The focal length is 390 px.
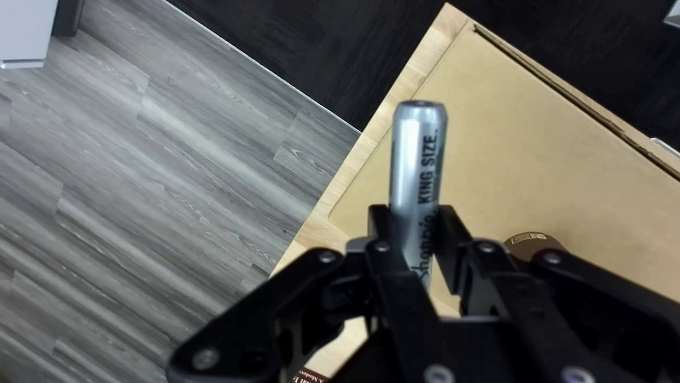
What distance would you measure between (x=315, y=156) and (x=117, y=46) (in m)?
0.801

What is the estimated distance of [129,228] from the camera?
166.7 centimetres

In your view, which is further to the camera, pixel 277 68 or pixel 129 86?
pixel 129 86

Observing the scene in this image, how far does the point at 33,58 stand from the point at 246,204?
881 mm

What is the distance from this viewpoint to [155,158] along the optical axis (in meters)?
1.512

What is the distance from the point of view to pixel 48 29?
4.368 feet

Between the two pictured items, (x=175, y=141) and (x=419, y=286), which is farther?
(x=175, y=141)

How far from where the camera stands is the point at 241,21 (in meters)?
1.253

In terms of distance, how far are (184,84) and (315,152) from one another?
20.67 inches

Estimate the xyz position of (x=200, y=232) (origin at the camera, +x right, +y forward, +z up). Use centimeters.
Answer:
(-58.2, 159.3, -16.3)

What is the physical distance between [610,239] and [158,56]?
1.437 metres

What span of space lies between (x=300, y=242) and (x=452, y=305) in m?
0.203

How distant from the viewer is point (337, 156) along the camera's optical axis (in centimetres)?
134.5

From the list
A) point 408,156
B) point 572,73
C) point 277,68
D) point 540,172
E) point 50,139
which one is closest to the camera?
point 408,156

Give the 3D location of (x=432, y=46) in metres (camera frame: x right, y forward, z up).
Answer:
(0.088, 0.384, 0.144)

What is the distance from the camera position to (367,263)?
0.120 meters

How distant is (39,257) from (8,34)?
42.95 inches

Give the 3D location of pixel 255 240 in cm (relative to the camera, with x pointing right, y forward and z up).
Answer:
(-34.4, 154.8, -19.0)

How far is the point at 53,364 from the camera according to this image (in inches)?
83.55

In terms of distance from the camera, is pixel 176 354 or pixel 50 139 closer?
pixel 176 354

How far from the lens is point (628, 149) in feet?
0.996

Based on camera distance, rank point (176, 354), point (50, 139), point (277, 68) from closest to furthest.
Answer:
point (176, 354) → point (277, 68) → point (50, 139)

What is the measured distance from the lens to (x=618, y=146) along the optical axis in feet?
0.998
